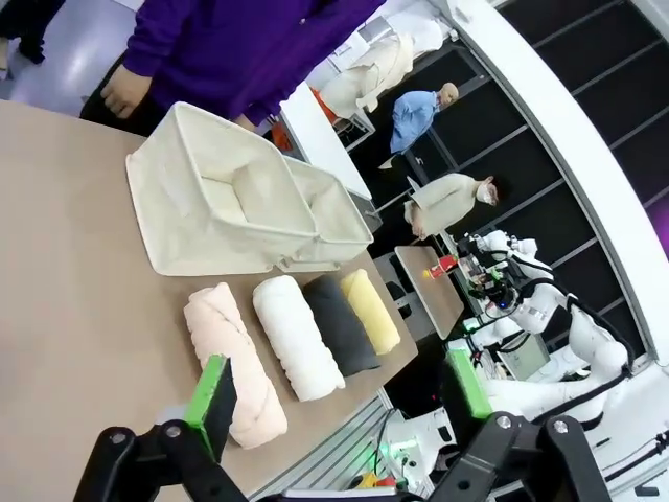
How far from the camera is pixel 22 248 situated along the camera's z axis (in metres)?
0.325

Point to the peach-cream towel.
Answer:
(235, 360)

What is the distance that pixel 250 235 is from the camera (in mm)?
529

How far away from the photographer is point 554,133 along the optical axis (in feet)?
12.642

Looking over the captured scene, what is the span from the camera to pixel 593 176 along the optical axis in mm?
3640

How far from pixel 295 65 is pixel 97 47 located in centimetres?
191.8

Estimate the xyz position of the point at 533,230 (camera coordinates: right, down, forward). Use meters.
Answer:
(2.436, -0.321, 4.187)

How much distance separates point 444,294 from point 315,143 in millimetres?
1478

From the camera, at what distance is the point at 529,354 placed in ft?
8.628

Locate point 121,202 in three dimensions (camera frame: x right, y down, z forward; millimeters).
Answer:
(-310, -80, 494)

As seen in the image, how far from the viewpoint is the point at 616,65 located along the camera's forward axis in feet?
11.017

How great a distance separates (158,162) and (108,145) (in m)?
0.114

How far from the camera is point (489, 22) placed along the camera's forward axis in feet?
13.764

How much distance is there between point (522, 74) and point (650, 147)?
1875 millimetres

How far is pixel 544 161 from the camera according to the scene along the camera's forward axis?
4.137 meters

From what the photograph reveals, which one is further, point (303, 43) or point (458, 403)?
point (303, 43)

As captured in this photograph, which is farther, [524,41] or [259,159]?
[524,41]

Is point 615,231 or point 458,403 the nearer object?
point 458,403
